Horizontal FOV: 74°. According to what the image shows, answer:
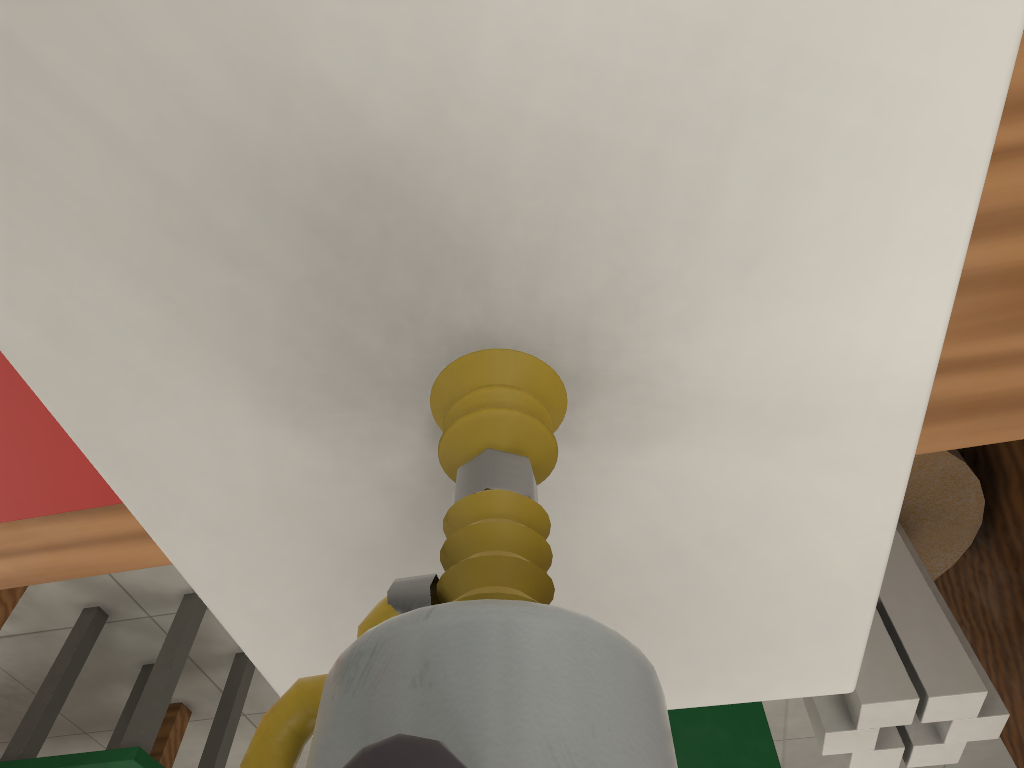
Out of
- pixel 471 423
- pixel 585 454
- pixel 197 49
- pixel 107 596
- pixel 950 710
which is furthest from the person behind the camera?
pixel 107 596

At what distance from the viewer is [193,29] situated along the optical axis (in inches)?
3.37

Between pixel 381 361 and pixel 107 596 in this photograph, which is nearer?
pixel 381 361

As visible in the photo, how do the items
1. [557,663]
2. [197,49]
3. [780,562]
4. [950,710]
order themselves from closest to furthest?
[557,663]
[197,49]
[780,562]
[950,710]

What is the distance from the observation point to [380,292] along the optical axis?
0.359 ft

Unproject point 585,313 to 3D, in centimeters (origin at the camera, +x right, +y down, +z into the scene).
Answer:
(1.2, -1.2, 11.2)

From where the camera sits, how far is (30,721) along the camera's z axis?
1672mm

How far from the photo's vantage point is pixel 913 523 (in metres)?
1.134

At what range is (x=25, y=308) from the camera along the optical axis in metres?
0.111

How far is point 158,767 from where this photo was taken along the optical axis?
5.197 feet

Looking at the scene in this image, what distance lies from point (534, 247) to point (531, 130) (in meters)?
0.018

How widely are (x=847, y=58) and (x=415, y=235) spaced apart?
6.3 cm

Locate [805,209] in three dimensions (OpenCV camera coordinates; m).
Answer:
(0.043, -0.026, 0.101)

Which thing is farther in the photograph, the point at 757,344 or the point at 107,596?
the point at 107,596

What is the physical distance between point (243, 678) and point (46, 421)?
70.45 inches

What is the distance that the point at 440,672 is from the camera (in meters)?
0.064

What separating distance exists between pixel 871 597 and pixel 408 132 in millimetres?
148

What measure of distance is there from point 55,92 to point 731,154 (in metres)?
0.091

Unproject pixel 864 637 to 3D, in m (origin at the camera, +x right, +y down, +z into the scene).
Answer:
(0.089, 0.064, 0.174)

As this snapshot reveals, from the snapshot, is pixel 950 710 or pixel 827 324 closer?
pixel 827 324

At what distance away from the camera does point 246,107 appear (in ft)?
0.300

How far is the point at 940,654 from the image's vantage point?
88.8cm

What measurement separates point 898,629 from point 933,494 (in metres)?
0.272
